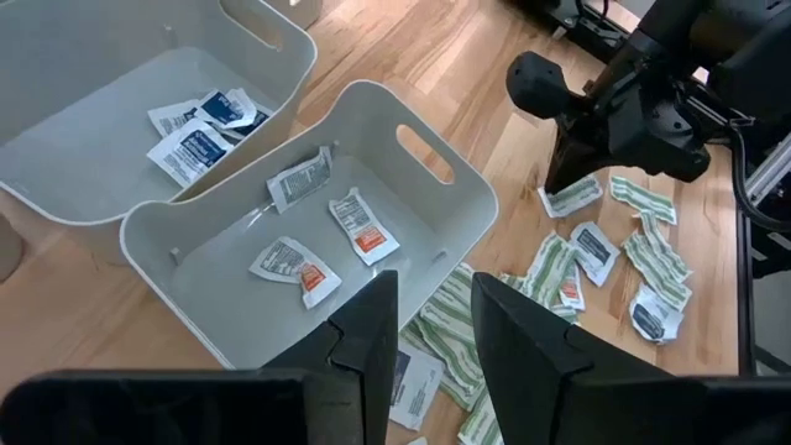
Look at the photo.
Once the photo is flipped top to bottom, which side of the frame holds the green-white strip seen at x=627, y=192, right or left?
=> right
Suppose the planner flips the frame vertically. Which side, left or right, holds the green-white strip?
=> right
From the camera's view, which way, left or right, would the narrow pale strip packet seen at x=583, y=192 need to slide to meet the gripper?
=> left
